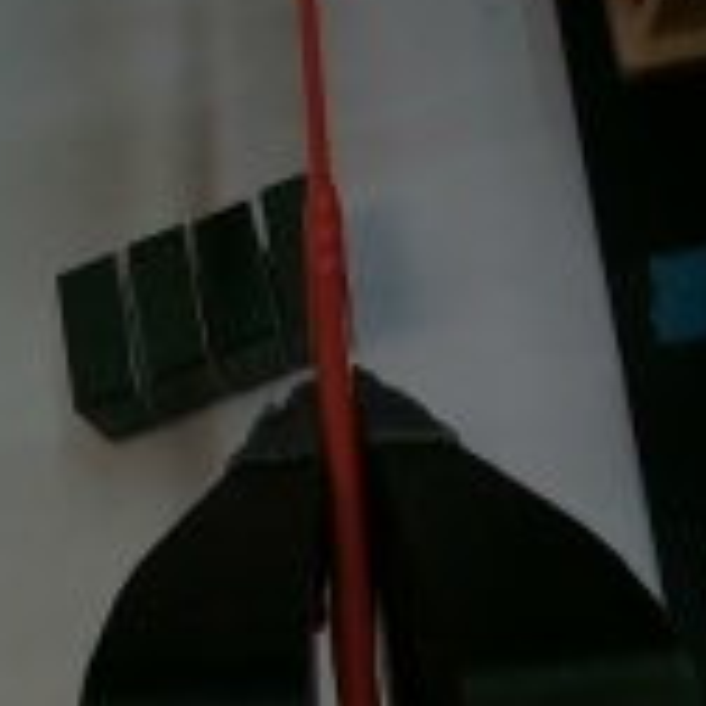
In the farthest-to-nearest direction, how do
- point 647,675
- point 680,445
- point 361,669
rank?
1. point 680,445
2. point 361,669
3. point 647,675

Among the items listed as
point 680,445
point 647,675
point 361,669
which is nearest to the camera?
point 647,675

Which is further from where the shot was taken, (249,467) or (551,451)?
(551,451)

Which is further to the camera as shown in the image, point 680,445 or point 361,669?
point 680,445

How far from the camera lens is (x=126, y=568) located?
0.302 meters

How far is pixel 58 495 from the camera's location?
309 millimetres

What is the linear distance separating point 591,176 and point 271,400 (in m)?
0.132

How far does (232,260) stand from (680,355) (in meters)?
0.155

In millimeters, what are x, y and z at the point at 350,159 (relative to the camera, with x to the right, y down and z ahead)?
(-1, -55, 334)

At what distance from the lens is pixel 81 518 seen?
0.307 meters

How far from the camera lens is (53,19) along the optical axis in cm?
35.8

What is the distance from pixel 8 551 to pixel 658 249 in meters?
0.245

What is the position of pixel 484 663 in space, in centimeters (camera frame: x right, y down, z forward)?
(1.1, 2.0, 7.7)

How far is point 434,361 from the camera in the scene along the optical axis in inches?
12.35

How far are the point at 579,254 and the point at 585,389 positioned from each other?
38 millimetres

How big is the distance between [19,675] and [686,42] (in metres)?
0.292

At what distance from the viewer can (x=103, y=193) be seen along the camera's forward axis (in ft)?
1.105

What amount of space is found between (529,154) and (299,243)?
9.8cm

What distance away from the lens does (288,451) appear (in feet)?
0.368

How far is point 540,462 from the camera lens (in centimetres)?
30.3

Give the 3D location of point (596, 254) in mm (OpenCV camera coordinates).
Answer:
(87, -26, 319)

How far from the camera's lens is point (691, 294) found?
31.3cm

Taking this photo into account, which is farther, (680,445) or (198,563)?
(680,445)
